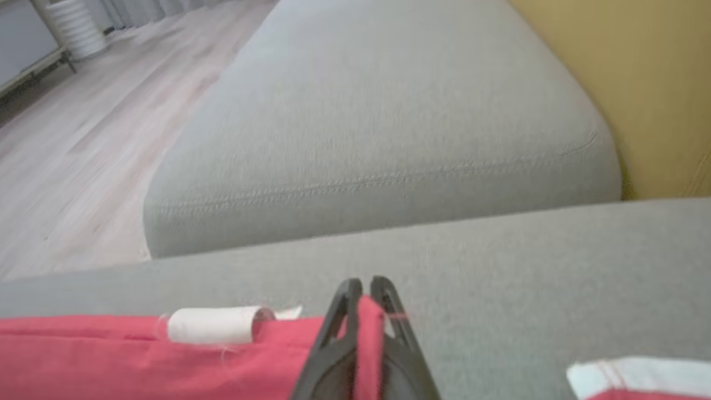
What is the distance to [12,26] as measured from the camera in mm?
2165

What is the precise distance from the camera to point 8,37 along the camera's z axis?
2142 millimetres

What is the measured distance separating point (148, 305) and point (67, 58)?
9.774 feet

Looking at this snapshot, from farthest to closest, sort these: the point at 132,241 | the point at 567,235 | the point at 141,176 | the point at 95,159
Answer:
the point at 95,159, the point at 141,176, the point at 132,241, the point at 567,235

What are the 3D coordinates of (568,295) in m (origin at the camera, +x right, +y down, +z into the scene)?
(0.118, 0.052, 0.202)

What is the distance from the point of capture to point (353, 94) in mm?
484

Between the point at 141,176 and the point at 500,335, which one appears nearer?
the point at 500,335

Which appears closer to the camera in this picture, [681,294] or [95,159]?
[681,294]

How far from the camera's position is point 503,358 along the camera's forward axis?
0.175 metres

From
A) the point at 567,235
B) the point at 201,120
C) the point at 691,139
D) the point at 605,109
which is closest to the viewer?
the point at 567,235

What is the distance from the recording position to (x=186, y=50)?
236.3 centimetres

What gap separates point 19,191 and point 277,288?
1606 millimetres

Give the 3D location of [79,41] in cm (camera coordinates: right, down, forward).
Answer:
(-186.5, -106.6, 273.2)

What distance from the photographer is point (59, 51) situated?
2468 mm

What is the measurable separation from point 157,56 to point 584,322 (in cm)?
273.4

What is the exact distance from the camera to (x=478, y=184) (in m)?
0.378

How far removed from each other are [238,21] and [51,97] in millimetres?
1188

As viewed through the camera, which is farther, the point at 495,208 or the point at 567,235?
the point at 495,208

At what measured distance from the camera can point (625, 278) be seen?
207 mm

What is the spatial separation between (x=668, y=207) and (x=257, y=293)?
29.5cm

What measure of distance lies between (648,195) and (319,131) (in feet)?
1.157

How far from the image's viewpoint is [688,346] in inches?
6.49

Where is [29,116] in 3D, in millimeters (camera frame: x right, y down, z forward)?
(-1705, -436, 2056)
